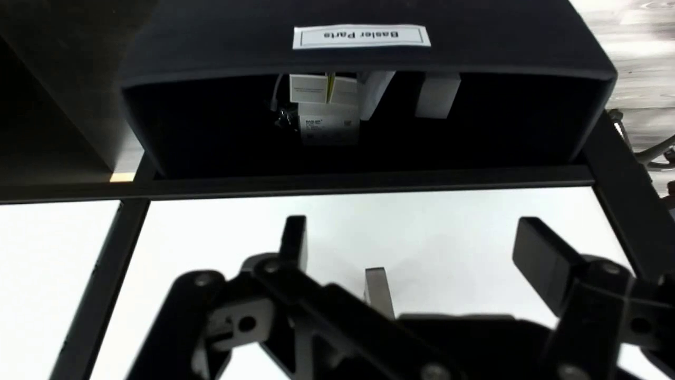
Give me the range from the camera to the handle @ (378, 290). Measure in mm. 212
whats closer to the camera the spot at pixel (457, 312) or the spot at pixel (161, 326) spot at pixel (161, 326)
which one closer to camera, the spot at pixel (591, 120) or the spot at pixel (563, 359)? spot at pixel (563, 359)
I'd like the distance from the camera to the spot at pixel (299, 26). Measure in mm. 269
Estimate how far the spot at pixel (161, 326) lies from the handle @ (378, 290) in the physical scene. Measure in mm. 139
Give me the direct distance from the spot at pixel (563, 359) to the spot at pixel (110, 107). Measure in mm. 779
